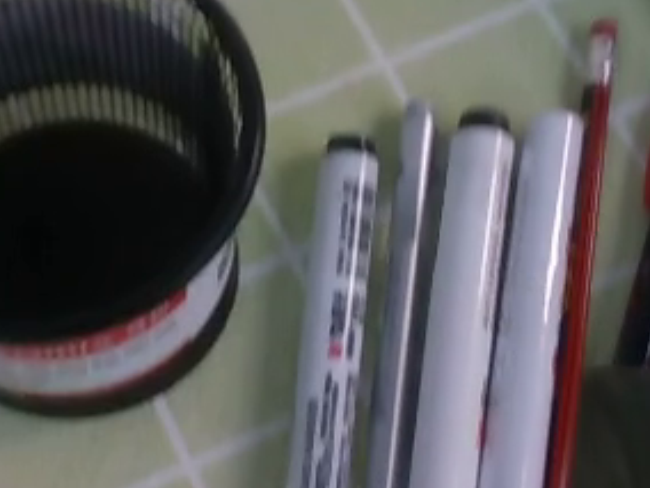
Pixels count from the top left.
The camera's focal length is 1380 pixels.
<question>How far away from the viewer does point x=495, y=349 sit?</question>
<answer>~0.35m</answer>
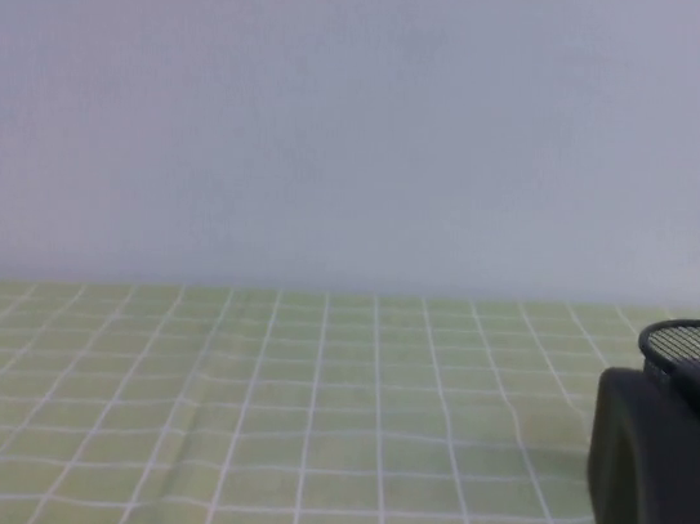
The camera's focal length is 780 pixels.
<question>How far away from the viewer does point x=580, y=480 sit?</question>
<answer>~0.49m</answer>
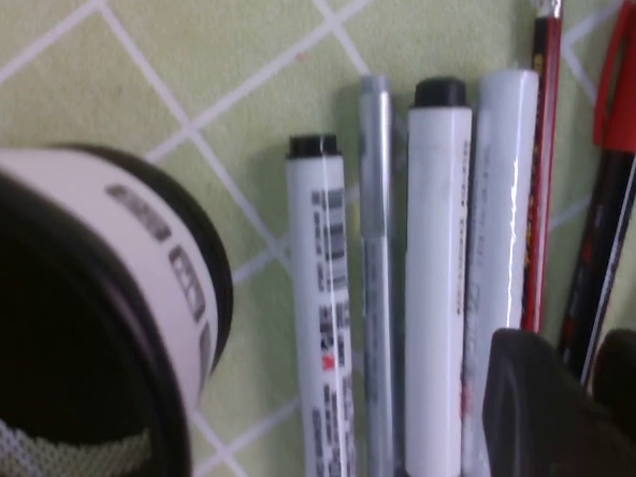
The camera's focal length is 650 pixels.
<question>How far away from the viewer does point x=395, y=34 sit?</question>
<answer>~0.18m</answer>
